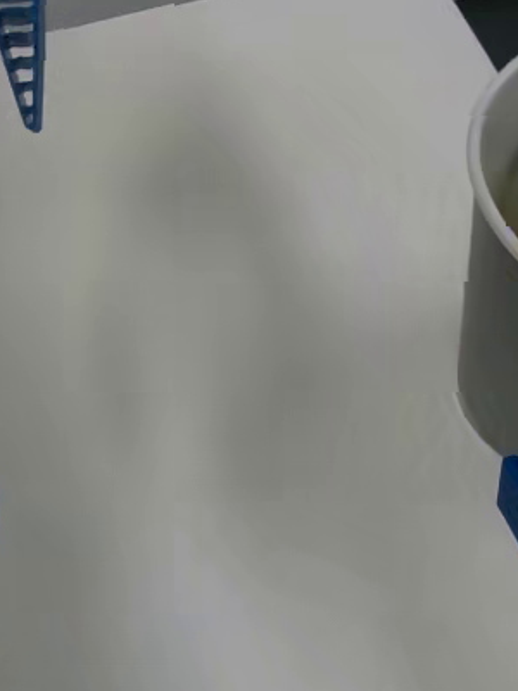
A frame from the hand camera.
Prompt: What's the distance between the surface at (47,683) and the surface at (266,621)?
A) 14.1 centimeters
B) 26.8 centimeters
Response: A

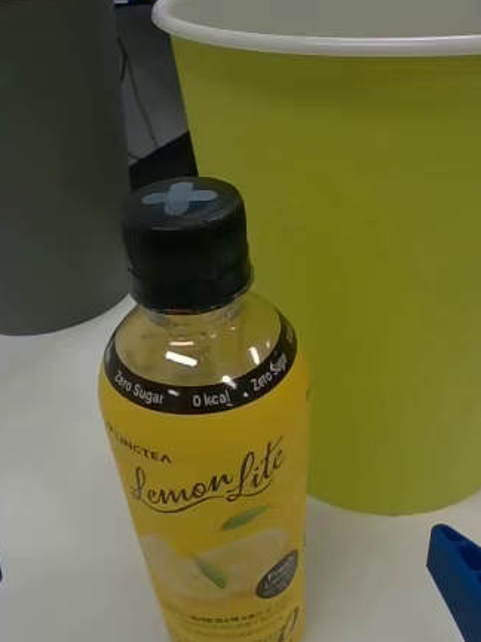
Prompt: What's the distance between the surface at (186,532) and the surface at (54,517)?
A) 27.5 centimeters
B) 11.6 centimeters
C) 7.5 centimeters
D) 17.8 centimeters
Response: D

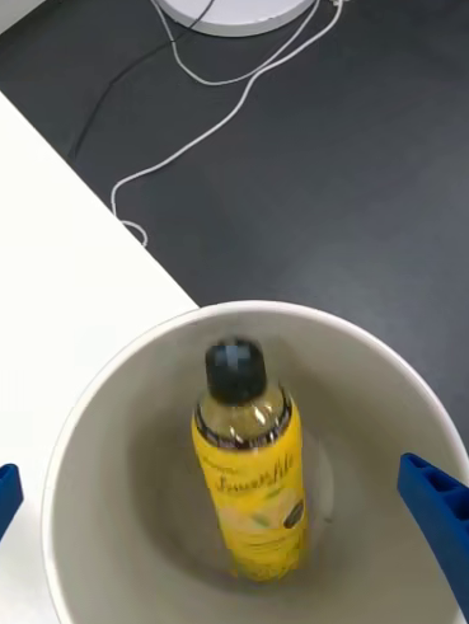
Prompt: What's the distance between the surface at (379,284) and the surface at (423,162)?
A) 37.8 centimeters
B) 66.0 centimeters
C) 201.5 centimeters
D) 115.3 centimeters
Response: A

